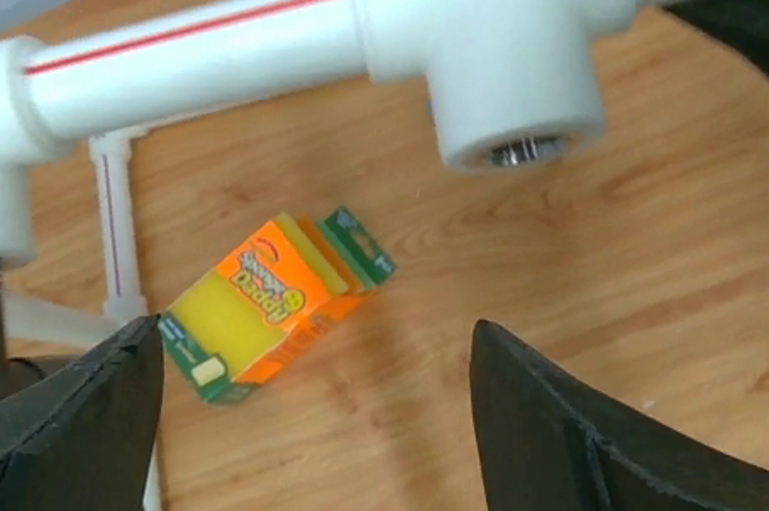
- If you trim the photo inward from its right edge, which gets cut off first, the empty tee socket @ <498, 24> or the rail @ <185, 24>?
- The empty tee socket
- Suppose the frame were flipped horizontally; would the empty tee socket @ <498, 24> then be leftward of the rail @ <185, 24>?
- Yes
